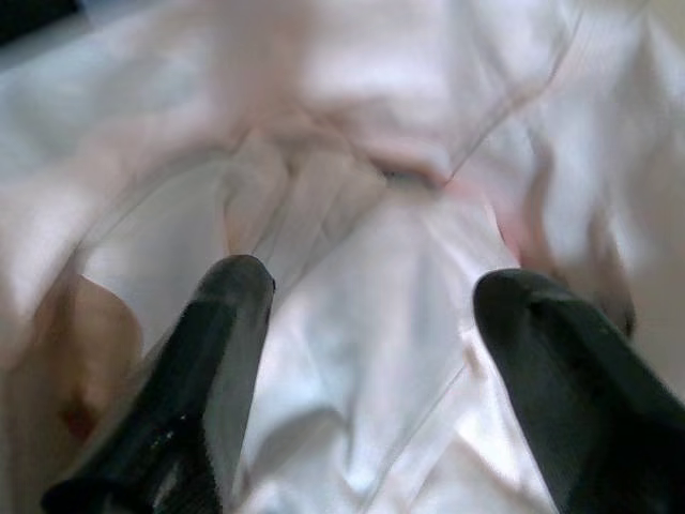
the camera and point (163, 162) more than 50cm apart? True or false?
False.
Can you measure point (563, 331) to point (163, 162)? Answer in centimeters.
Around 19.3cm.
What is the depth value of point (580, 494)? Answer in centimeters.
Around 6.7cm.
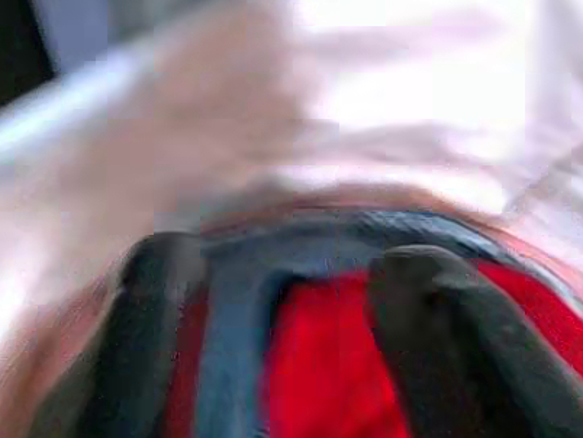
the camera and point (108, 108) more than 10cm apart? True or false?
True.
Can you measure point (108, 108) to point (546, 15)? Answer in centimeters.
Around 15.6cm.
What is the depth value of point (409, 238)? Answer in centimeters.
Around 27.3cm.
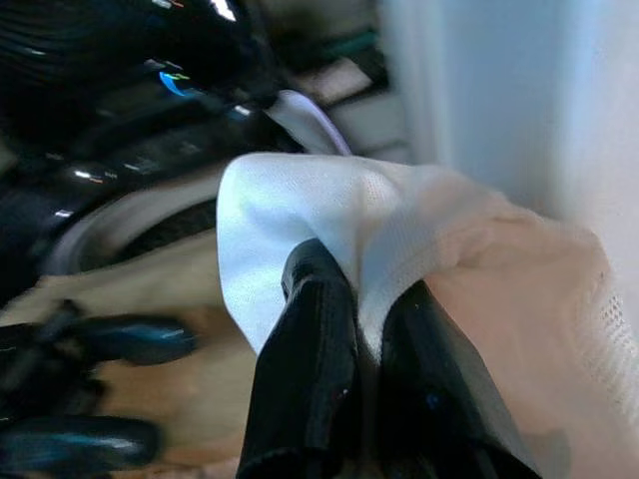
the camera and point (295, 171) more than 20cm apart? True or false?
False.
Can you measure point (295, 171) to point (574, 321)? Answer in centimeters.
Around 8.6cm.
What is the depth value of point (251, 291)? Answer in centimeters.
Around 12.0cm.
